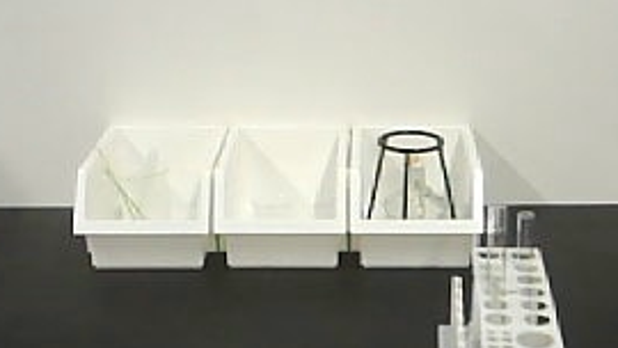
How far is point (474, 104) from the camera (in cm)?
146.8
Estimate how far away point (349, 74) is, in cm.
145.5
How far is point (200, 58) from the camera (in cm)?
145.0
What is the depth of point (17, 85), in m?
1.47
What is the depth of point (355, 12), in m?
1.42
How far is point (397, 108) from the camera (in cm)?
147.1
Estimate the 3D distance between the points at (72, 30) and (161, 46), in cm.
11.5
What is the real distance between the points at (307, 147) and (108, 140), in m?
0.26
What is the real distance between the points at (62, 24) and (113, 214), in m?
0.28
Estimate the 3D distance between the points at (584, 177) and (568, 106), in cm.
9.9
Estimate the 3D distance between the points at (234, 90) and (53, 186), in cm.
27.9
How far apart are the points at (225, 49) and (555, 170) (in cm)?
46.0
